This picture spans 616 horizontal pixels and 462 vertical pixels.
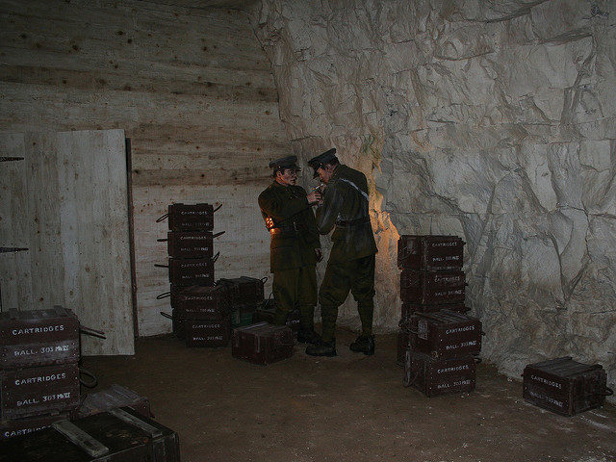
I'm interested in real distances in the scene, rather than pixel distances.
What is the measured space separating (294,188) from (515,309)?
8.83 ft

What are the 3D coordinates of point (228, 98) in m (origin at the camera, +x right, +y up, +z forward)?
(-1.05, 1.75, 6.75)

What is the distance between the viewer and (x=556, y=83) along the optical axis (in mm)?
4180

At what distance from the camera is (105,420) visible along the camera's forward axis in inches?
113

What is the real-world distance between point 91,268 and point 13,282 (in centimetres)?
78

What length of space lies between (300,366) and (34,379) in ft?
8.07

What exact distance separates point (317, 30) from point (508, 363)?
14.1ft

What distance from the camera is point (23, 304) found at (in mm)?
5367

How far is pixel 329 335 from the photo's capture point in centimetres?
542

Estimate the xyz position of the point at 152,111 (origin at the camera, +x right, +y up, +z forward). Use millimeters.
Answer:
(-1910, 1472, 6289)

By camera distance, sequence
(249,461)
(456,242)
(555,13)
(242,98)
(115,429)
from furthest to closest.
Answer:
(242,98)
(456,242)
(555,13)
(249,461)
(115,429)

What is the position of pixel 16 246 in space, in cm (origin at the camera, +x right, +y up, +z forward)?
(-304, -17, 534)

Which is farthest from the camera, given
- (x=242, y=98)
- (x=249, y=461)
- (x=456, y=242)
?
(x=242, y=98)

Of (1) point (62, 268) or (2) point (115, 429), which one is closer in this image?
(2) point (115, 429)

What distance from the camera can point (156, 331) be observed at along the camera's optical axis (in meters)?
6.40

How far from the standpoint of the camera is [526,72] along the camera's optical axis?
434 cm

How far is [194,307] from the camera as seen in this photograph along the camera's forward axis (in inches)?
226

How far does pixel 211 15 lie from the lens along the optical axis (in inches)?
259

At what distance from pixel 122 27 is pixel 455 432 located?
18.4ft

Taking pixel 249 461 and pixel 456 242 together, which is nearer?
pixel 249 461

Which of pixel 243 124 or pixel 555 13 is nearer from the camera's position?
pixel 555 13

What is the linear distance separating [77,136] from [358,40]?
3.24 meters

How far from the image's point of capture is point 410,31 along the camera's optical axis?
517 centimetres
